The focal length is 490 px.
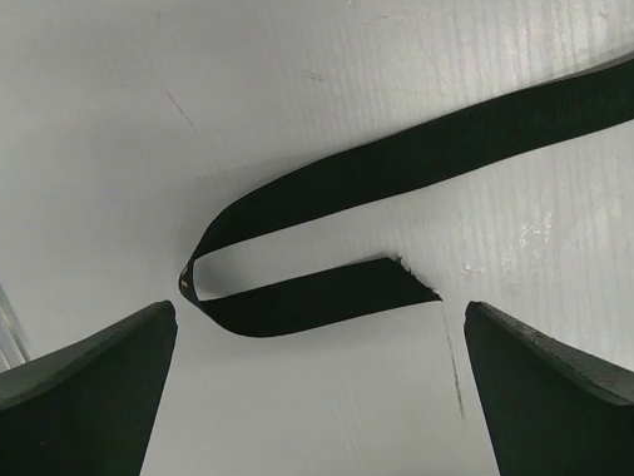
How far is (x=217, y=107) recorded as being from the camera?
0.204 m

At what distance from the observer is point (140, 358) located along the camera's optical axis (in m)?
0.122

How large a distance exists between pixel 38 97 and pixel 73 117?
0.016 meters

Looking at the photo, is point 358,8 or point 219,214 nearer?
point 358,8

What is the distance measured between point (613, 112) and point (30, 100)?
23.6cm

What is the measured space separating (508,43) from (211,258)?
151mm

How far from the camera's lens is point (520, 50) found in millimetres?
187

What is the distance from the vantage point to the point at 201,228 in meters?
0.221

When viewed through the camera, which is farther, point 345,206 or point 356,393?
point 356,393

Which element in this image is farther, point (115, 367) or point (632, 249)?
point (632, 249)

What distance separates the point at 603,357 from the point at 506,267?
0.218ft

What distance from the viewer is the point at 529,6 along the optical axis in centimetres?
18.2

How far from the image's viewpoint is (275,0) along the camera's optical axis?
7.47 inches

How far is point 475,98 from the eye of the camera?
0.194 metres

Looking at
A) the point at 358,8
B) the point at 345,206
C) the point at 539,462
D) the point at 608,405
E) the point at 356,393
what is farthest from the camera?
the point at 356,393

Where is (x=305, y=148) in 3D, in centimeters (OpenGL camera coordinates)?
(-0.5, 3.7, -20.6)

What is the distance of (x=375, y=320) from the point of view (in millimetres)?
228

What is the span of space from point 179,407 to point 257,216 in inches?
4.58

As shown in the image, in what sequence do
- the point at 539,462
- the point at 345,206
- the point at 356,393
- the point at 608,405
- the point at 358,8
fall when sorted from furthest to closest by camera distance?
the point at 356,393 → the point at 345,206 → the point at 358,8 → the point at 539,462 → the point at 608,405

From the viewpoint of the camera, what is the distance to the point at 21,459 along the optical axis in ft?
0.244

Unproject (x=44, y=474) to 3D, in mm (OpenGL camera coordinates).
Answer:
(-45, -39, -80)

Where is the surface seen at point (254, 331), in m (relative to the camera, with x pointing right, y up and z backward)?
(-0.029, -0.043, -0.226)

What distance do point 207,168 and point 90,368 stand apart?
12.8 cm
